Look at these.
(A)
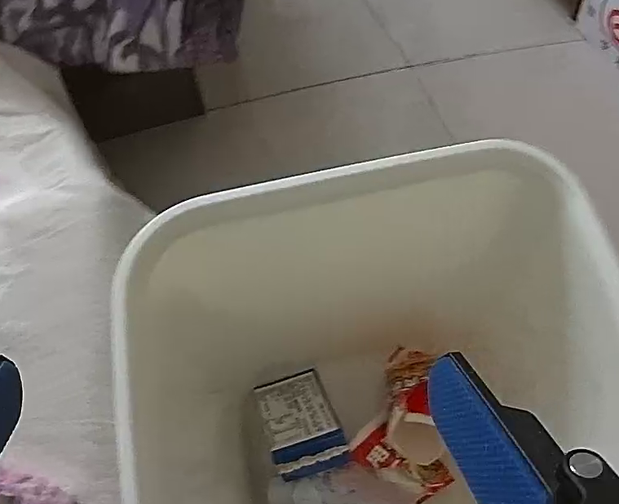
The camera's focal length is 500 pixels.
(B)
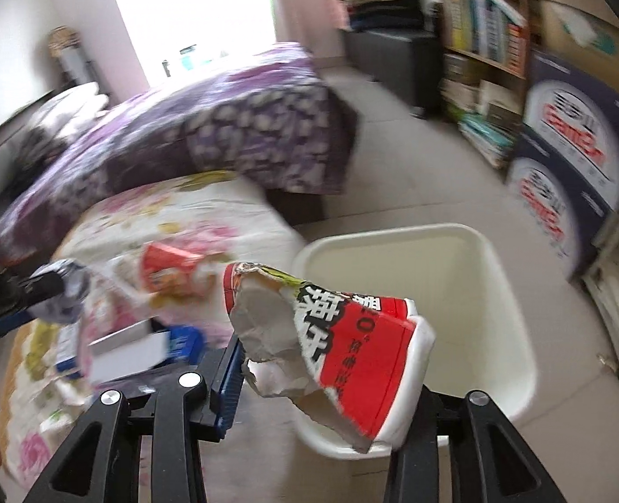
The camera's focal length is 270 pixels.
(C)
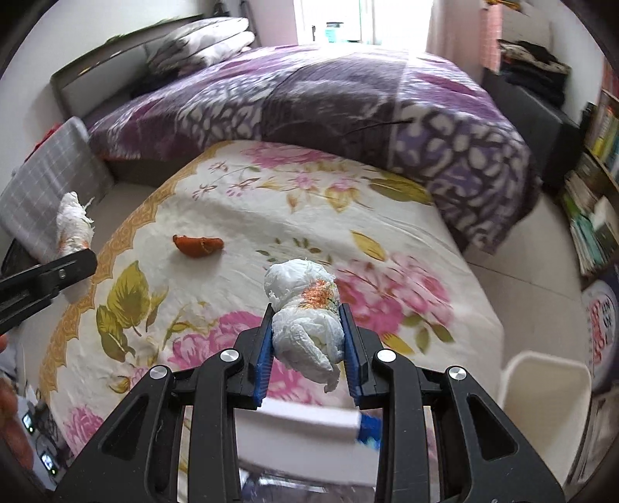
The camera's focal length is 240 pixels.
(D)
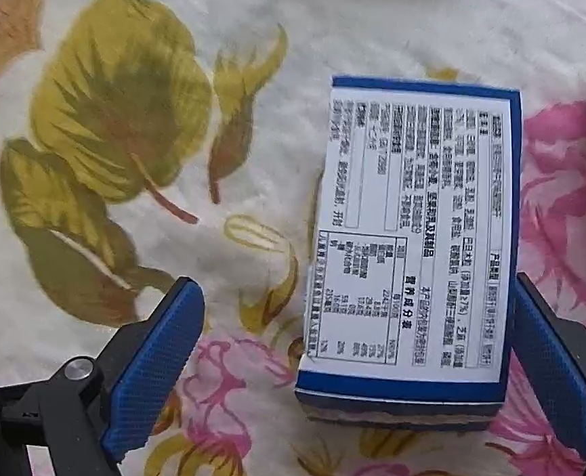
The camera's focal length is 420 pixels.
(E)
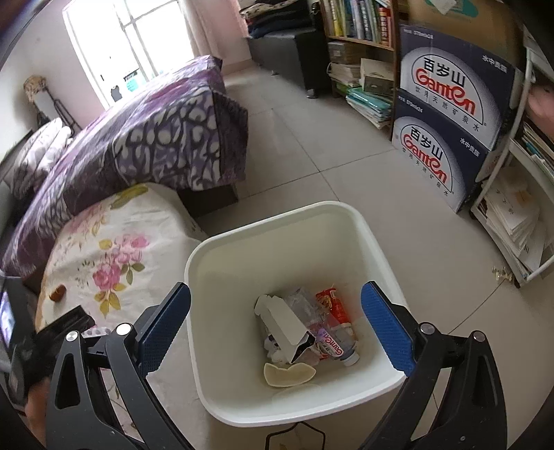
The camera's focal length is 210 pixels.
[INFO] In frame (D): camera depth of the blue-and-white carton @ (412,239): 10.5 cm.
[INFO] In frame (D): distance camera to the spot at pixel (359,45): 13.0 cm.
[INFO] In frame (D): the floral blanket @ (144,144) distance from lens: 14.5 cm.
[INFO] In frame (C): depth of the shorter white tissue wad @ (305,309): 9.8 cm.
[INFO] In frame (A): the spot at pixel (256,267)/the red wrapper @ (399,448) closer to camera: The spot at pixel (256,267).
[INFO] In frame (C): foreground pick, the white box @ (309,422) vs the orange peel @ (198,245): The white box.
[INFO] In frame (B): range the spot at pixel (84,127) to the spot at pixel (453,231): 204.3 cm.
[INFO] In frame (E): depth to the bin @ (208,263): 26.4 cm.
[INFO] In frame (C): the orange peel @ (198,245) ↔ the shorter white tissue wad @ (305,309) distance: 22.4 cm.
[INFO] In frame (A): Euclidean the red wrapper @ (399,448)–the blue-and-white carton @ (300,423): 8.1 cm.
